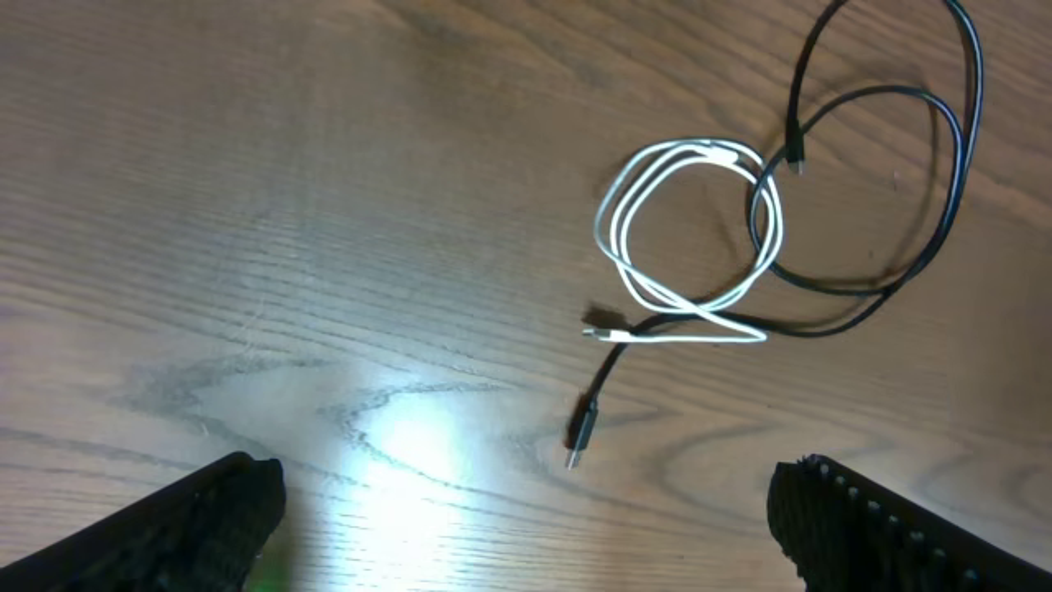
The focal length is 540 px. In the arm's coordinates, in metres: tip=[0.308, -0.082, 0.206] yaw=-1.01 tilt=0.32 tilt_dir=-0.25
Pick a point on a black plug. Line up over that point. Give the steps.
Black plug: pixel (585, 411)
Going straight down, the gripper lands at: (439, 267)
Offset right in the image ≈ 0.089 m
Offset up in the image ≈ -0.095 m
Image right, in the arm's axes = (cos(yaw), sin(yaw)) = (cos(-1.01), sin(-1.01)) = (0.532, -0.847)
Image up, in the arm's axes = (-sin(yaw), cos(yaw)) = (0.847, 0.532)
Move = offset right × image right + offset up × image up = 0.089 × (0.532, -0.847) + (-0.095) × (0.847, 0.532) = (-0.033, -0.126) m
Target = tip + move = (0.308, -0.082) + (-0.033, -0.126) = (0.275, -0.208) m
Length of the move = √((-0.033)² + (-0.126)²) = 0.130 m
Already lined up (within 0.02 m)? 0.130 ≥ 0.02, so no
